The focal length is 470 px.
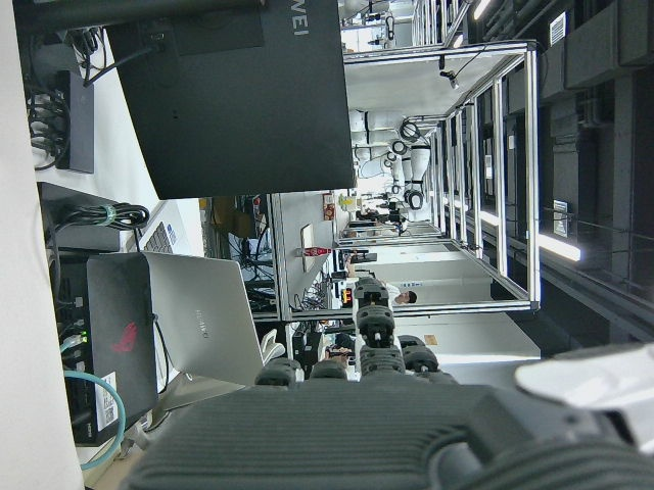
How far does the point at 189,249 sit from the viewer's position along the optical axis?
1035 mm

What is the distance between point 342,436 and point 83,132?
0.715 m

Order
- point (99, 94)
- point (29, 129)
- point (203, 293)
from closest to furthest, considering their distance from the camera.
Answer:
point (29, 129), point (99, 94), point (203, 293)

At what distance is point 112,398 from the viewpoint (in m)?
0.660

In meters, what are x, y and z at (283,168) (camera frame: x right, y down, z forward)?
(-0.066, -0.117, 0.696)

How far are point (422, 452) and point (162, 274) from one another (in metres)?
0.847

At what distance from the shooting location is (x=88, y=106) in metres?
0.688

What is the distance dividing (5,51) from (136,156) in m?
0.378

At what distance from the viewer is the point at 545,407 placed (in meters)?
0.077

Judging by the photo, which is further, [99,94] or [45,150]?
[99,94]

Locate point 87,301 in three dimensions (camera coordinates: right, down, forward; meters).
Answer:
(-0.327, 0.072, 0.642)

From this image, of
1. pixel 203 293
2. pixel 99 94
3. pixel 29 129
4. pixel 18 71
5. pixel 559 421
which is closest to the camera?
pixel 559 421

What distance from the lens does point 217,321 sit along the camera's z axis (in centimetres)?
86.7

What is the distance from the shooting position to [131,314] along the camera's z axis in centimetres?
74.0

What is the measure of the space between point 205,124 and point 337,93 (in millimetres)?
198

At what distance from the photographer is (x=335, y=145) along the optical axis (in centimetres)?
66.6

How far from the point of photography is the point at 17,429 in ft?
1.564

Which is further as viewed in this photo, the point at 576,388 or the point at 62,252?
the point at 62,252

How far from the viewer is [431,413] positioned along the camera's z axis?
9.1 cm

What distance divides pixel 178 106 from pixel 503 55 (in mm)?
1673

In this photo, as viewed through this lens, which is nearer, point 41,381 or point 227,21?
point 41,381

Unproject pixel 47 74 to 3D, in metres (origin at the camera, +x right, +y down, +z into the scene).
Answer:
(-0.378, -0.235, 0.635)

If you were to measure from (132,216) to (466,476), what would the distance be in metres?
0.695
